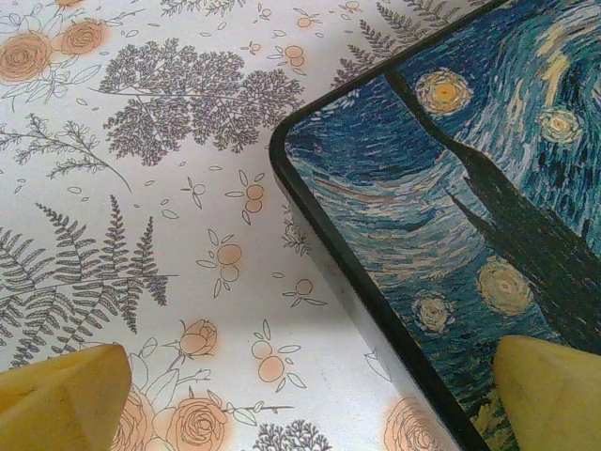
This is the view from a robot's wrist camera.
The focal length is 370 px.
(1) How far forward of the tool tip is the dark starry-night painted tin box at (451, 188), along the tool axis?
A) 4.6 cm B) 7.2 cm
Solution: A) 4.6 cm
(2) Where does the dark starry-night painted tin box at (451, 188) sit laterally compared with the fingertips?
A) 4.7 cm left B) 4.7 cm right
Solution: B) 4.7 cm right
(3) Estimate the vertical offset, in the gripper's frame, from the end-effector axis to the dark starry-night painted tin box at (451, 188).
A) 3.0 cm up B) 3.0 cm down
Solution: A) 3.0 cm up
